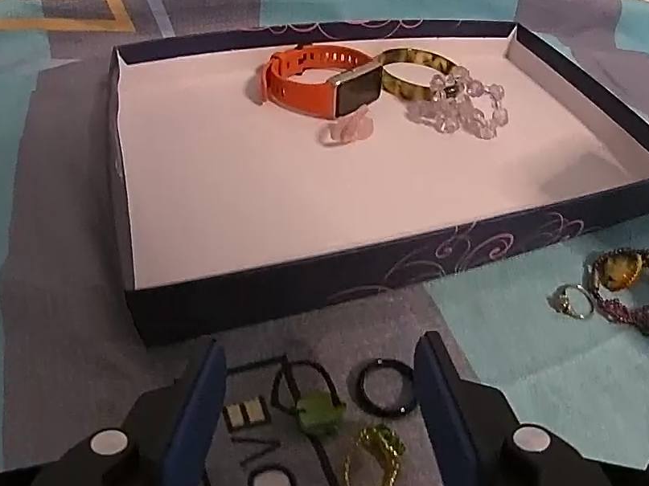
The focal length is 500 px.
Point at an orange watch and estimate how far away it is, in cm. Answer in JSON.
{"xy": [329, 100], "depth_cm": 25.9}
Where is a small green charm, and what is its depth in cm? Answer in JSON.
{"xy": [320, 414], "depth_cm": 14.5}
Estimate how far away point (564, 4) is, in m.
0.44
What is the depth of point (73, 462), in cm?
6.9
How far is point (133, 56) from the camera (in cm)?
26.8
